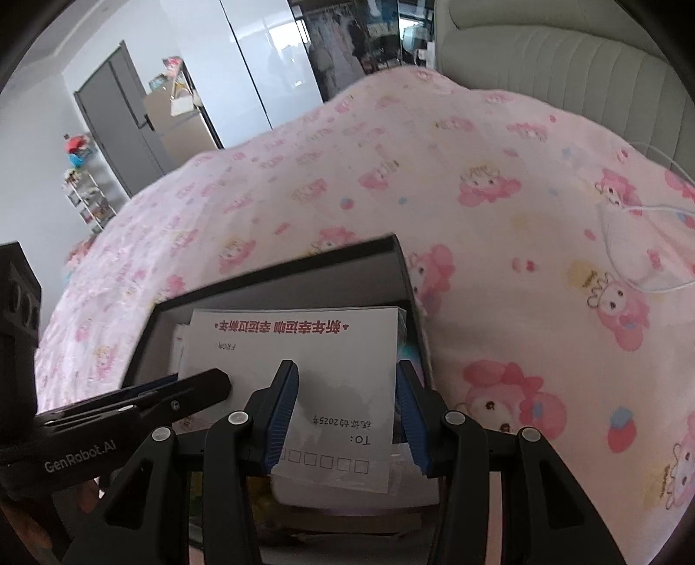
Measured from the camera, point (488, 410) is 0.16 m away.
The range from the camera to point (352, 267) is 0.23 m.
Checking point (443, 347) against point (385, 428), the one with less depth is point (385, 428).
